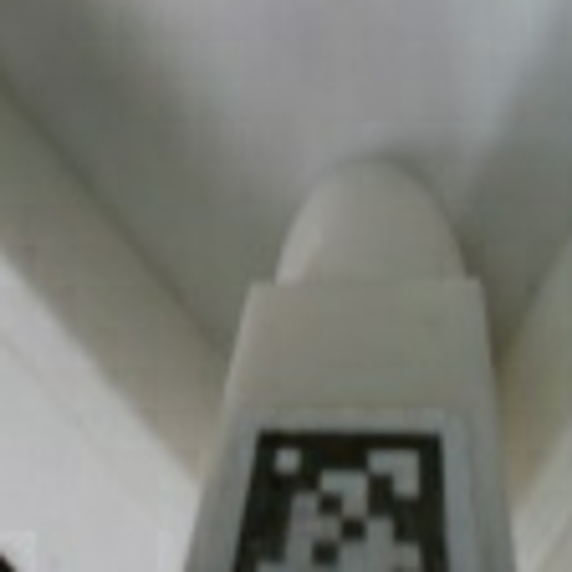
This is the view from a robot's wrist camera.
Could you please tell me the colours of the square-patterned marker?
Black and white.
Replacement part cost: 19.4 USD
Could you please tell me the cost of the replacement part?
The replacement part costs 19.4 USD.
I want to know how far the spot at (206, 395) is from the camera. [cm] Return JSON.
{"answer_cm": 13.4}
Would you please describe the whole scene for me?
The photo is a blurry close-up dominated by pale, off-white shapes. A rounded-tipped piece rises from the bottom, carrying a marker with a blocky pattern. Smooth surfaces surround it, with slanting edges to the left and right.
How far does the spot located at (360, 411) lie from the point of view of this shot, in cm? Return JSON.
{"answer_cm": 8.6}
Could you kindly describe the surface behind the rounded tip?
It is a smooth, plain, pale grey surface with soft shading.
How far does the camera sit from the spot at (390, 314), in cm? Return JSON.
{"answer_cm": 9.8}
